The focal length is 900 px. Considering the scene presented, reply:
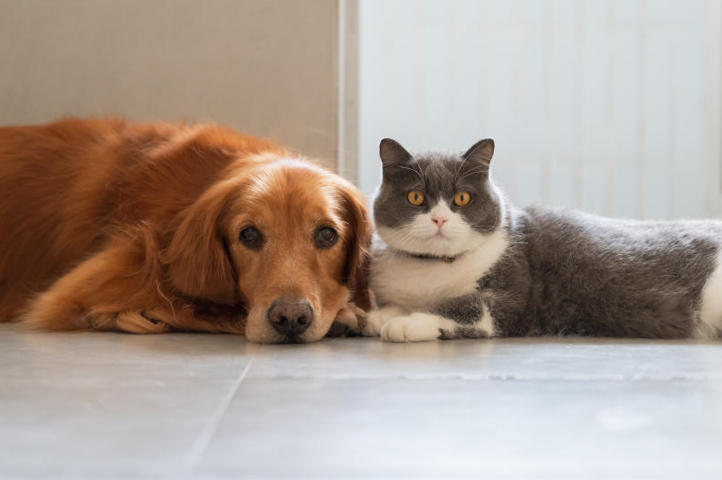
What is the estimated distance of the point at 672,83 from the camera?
3.81 meters

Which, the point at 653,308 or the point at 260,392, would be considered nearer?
the point at 260,392

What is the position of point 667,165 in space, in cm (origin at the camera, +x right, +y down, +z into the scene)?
(130, -32, 382)

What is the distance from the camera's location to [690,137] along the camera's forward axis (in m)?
3.85

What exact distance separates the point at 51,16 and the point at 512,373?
2.29 metres

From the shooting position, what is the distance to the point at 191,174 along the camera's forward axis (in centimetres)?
246

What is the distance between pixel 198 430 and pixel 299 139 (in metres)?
2.02

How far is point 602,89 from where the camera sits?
12.3ft

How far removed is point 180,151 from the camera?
8.20ft

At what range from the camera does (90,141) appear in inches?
103

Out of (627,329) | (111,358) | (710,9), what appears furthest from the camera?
(710,9)

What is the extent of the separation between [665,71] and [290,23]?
165 cm

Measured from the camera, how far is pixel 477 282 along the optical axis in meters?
2.16

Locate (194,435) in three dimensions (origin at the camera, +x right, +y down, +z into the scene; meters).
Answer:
(-0.22, 0.26, 1.21)

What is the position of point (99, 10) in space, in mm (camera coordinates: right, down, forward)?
(-907, -796, 3156)

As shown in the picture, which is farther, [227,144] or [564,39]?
[564,39]

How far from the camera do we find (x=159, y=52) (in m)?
3.16

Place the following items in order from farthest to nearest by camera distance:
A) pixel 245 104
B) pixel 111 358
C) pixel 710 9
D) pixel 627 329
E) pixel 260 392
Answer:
pixel 710 9 → pixel 245 104 → pixel 627 329 → pixel 111 358 → pixel 260 392

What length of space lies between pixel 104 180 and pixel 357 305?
2.59 ft

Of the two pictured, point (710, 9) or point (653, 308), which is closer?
point (653, 308)

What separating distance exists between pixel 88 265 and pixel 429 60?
1.85 metres

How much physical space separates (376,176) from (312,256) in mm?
1482

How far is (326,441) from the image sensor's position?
3.87 ft
